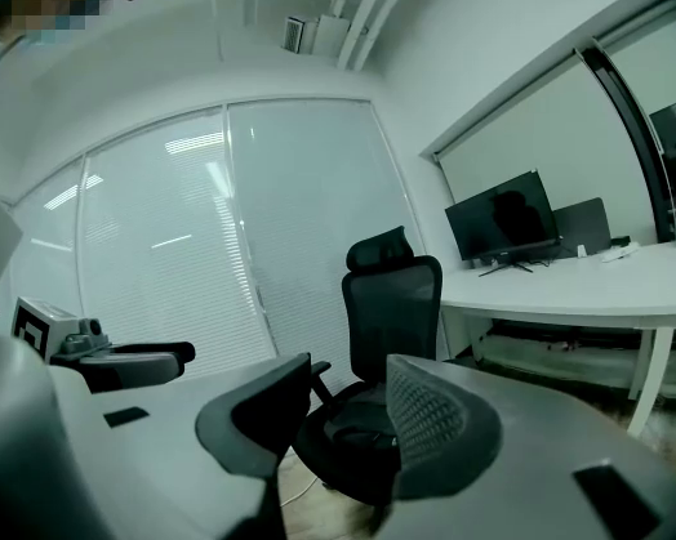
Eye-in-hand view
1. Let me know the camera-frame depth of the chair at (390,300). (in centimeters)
86.0 cm
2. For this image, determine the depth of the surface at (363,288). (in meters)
0.982 m
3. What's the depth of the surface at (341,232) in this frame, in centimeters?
123.0 cm
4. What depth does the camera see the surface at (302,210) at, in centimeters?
116.7 cm
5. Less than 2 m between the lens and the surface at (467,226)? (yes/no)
yes
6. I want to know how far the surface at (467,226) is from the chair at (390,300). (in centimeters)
75.6 cm
